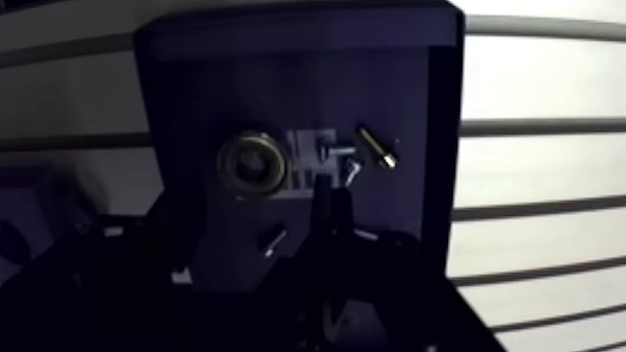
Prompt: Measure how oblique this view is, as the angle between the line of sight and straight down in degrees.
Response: 31°

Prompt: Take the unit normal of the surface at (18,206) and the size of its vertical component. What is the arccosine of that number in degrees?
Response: 1°

